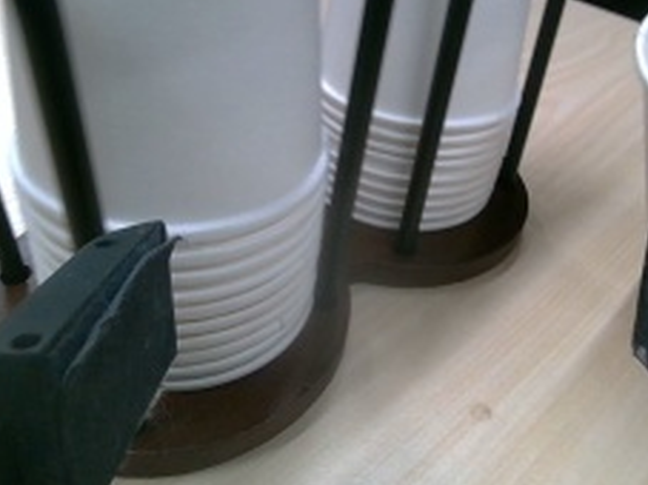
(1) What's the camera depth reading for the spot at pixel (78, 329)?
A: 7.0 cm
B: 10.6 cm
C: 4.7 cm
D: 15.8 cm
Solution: A
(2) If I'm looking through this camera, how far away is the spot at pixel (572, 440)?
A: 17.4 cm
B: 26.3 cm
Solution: A
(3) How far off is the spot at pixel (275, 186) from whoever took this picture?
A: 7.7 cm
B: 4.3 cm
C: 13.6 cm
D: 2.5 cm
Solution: C
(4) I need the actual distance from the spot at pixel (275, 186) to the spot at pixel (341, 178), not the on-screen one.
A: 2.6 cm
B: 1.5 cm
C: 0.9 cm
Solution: A
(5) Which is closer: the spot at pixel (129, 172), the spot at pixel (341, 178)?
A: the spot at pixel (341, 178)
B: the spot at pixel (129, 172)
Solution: B
